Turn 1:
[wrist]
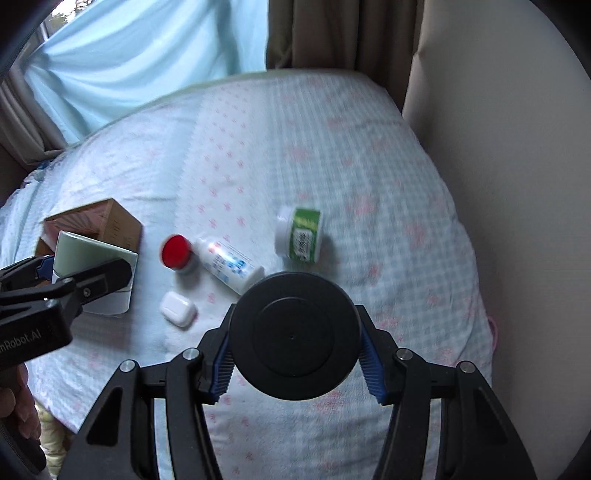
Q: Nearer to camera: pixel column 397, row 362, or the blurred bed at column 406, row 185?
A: Pixel column 397, row 362.
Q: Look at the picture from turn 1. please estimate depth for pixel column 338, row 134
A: 404 millimeters.
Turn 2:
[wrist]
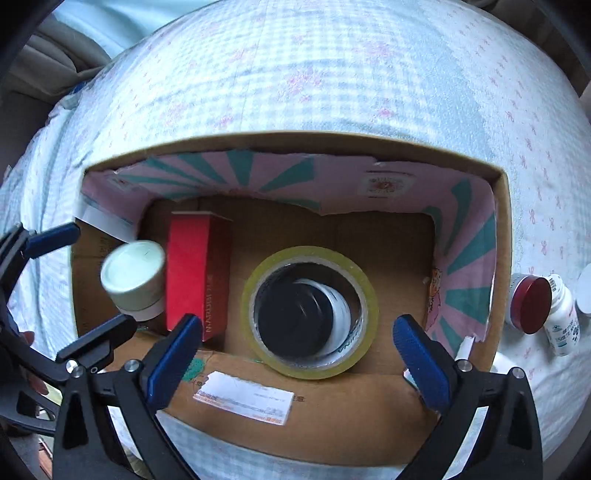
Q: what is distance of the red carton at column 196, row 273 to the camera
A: 161 millimeters.
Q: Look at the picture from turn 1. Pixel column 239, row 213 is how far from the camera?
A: 352 millimeters.
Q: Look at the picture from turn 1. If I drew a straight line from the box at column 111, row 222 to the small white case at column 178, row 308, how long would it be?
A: 179 millimeters.
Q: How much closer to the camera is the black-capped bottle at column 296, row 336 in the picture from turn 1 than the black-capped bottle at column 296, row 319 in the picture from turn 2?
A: 67 millimeters.
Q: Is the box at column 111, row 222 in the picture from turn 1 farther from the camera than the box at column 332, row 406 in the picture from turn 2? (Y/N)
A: Y.
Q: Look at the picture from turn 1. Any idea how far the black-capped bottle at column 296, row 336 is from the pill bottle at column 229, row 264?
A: 222 millimeters.
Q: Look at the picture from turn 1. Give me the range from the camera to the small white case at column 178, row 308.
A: 288 millimeters.
